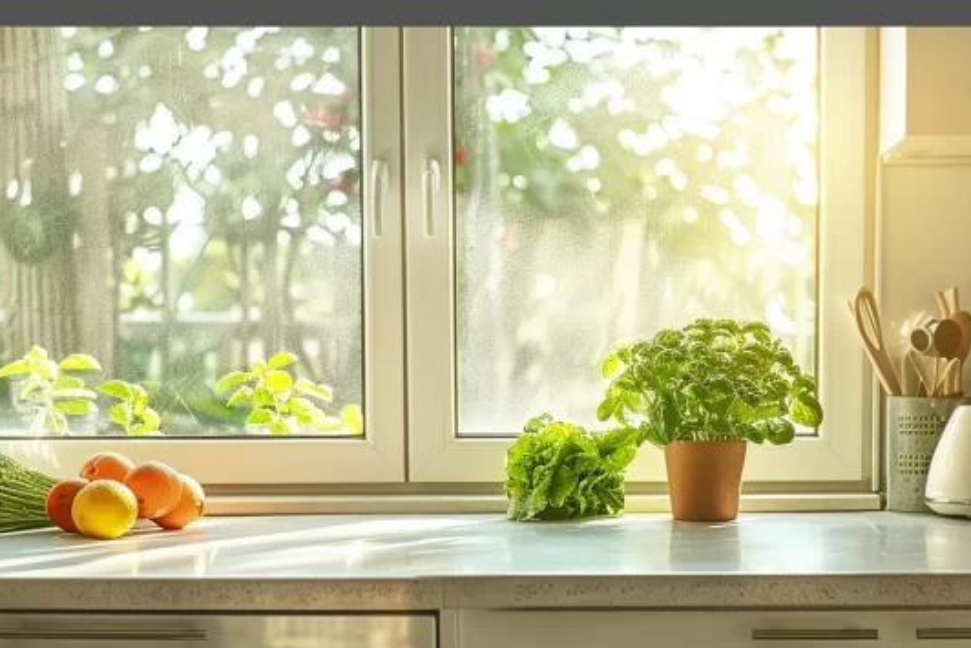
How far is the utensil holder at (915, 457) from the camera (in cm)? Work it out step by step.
Endpoints: (922, 396), (919, 513)
Real size ≈ 17.1 cm
Size in the image = √((922 − 919)² + (513 − 396)²) = 117 px
Focal length ≈ 1560 px
Depth = focal length × real size / size in the image = 1560 × 17.1 / 117 = 228.0 cm
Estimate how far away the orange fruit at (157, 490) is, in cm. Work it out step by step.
Endpoints: (123, 483), (183, 483)
Real size ≈ 8.0 cm
Size in the image = 183 − 123 = 60 px
Depth = focal length × real size / size in the image = 1560 × 8.0 / 60 = 208.0 cm
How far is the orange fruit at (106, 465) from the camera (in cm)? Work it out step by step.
Endpoints: (82, 466), (133, 468)
Real size ≈ 7.2 cm
Size in the image = √((133 − 82)² + (468 − 466)²) = 51 px
Depth = focal length × real size / size in the image = 1560 × 7.2 / 51 = 220.2 cm
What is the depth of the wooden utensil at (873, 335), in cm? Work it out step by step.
Endpoints: (858, 290), (891, 395)
Real size ≈ 16.4 cm
Size in the image = √((891 − 858)² + (395 − 290)²) = 110 px
Depth = focal length × real size / size in the image = 1560 × 16.4 / 110 = 232.6 cm
